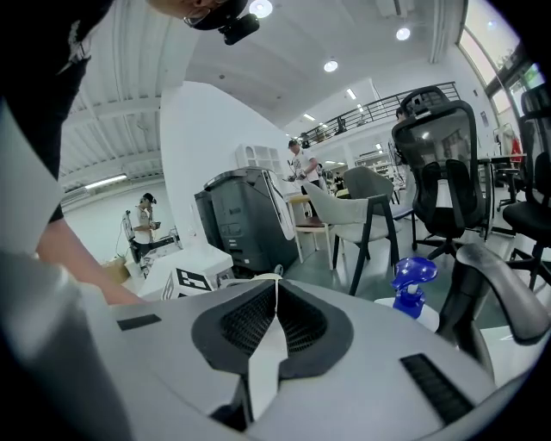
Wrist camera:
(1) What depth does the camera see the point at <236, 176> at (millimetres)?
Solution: 1005
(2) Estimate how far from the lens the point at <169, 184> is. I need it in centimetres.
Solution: 103.0
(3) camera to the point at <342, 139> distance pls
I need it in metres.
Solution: 4.499
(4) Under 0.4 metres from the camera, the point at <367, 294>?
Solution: No.
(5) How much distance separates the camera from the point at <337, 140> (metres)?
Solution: 4.670
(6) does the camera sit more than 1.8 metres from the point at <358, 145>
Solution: Yes.
